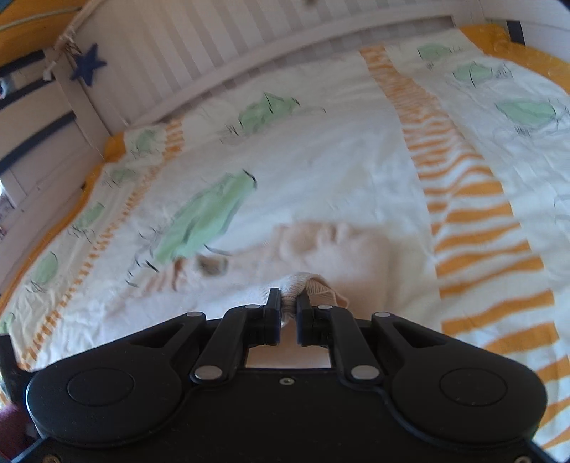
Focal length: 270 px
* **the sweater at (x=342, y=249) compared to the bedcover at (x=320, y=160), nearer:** The sweater
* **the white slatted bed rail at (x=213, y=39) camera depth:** 891 mm
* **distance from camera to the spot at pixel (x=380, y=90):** 616 mm
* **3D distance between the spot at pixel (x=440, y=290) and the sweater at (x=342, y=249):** 97 mm
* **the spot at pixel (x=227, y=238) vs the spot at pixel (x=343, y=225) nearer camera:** The spot at pixel (x=343, y=225)
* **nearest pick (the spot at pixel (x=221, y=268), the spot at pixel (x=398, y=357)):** The spot at pixel (x=398, y=357)
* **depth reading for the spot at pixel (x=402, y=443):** 34 mm
